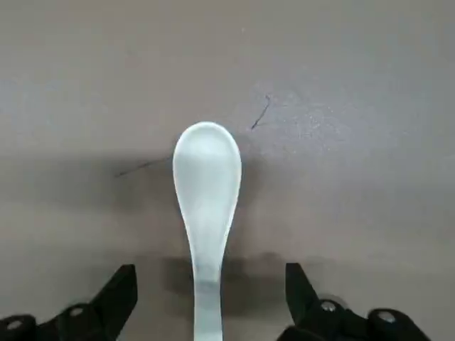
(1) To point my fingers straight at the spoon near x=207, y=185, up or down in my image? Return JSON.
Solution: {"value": "up"}
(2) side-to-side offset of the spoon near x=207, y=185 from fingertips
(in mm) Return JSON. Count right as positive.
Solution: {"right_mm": -2}
